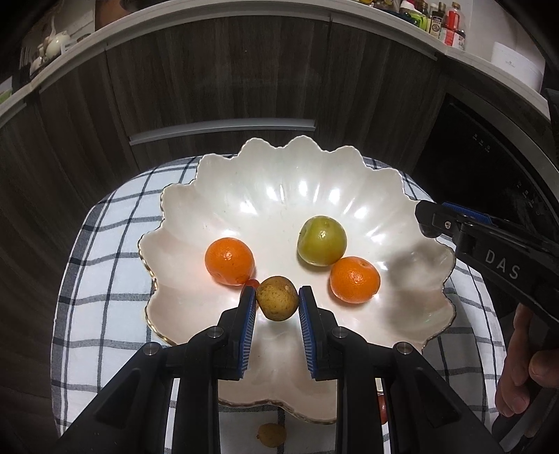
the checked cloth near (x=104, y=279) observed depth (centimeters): 19
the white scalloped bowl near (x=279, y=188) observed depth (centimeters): 26
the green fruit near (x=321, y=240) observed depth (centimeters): 18
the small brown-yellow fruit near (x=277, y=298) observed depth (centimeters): 11
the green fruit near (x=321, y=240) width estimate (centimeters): 4
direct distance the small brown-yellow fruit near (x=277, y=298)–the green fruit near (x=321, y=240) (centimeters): 9
